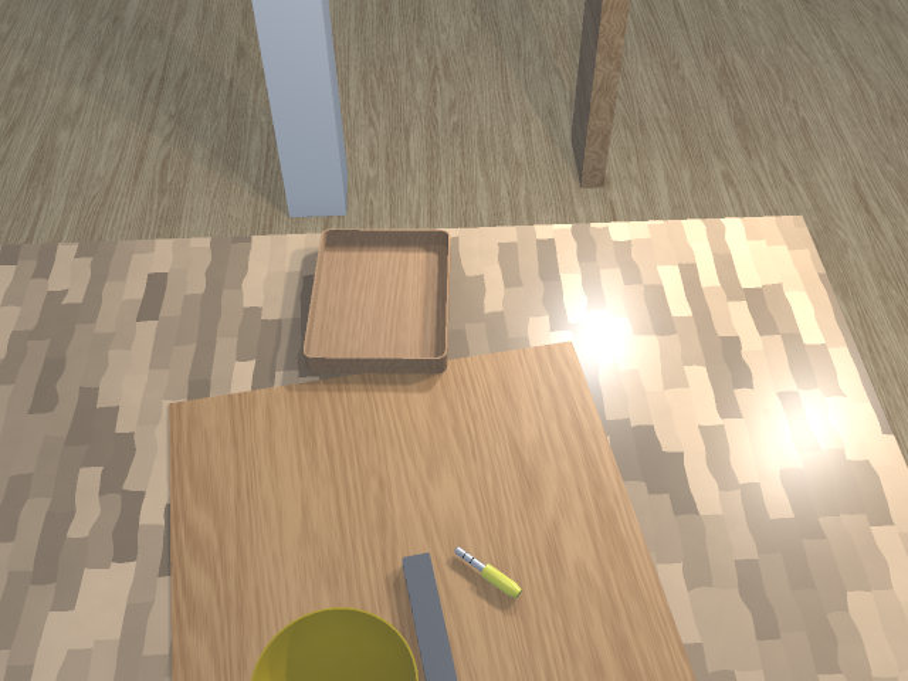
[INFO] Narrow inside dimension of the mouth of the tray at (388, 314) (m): 0.132
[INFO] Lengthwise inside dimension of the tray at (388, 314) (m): 0.175
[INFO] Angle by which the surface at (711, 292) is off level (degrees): 0
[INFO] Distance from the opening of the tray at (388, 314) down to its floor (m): 0.021
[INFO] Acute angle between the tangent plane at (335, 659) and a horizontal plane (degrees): 57
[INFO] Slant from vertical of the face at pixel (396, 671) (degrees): 29
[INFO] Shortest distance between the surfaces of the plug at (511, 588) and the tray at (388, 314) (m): 0.190
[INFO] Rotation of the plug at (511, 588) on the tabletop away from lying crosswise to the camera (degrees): 39
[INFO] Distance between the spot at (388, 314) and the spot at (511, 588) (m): 0.325
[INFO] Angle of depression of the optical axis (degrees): 49
